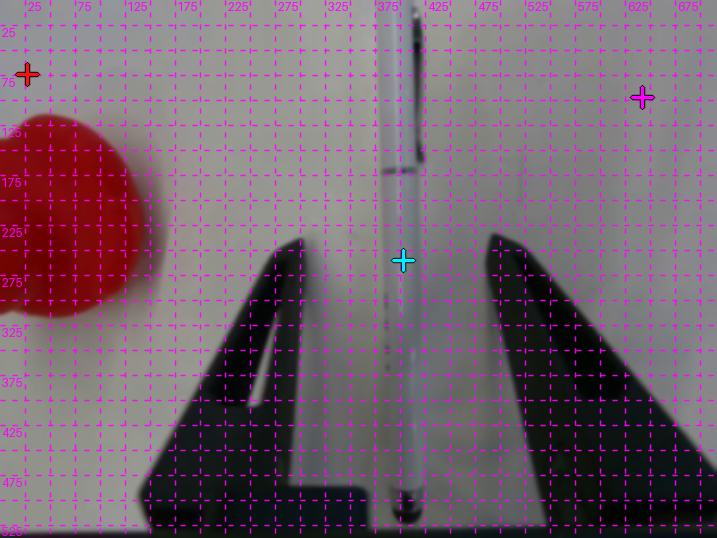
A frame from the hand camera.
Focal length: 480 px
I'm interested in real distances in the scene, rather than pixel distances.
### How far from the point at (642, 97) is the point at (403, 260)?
~7.3 cm

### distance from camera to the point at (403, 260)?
~12.7 cm

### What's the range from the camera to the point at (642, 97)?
~12.1 cm

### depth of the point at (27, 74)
~13.8 cm

